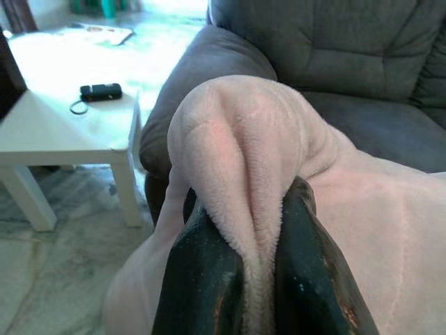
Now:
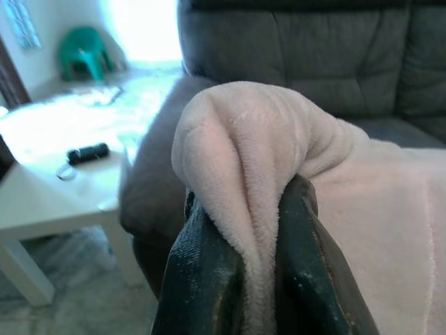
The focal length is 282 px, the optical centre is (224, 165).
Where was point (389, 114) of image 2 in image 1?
[406, 99]
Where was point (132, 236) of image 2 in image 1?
[150, 175]
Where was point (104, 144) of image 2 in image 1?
[118, 85]
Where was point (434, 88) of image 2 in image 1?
out of view
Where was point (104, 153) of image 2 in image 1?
[118, 94]
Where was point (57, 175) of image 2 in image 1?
[69, 108]
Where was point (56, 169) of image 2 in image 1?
[68, 103]
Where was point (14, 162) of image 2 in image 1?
[26, 90]
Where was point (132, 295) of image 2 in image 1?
[130, 234]
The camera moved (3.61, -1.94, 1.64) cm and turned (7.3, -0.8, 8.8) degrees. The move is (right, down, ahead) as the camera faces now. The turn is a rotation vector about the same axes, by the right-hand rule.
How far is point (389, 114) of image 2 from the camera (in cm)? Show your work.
In image 1: (406, 99)
Lens distortion: small
Corrected for the turn = (406, 99) rotated by (-7.3, 0.8, -8.8) degrees = (397, 109)
Disparity in x = 397 - 389 = 8 px, too small to triangulate
Depth by eye ≈ 90.6 cm
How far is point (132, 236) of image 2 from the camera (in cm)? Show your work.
In image 1: (150, 175)
Lens distortion: small
Corrected for the turn = (150, 175) rotated by (-7.3, 0.8, -8.8) degrees = (158, 222)
Disparity in x = 158 - 132 = 26 px
Pixels from centre = 158 - 224 = -66 px
Depth = (focal length × move right - pixels from centre × move ahead) / disparity = (282 × 3.61 - (-66) × 1.64) / 26 = (1018.02 - (-108.24)) / 26 = 1126.26 / 26 = 43.3 cm
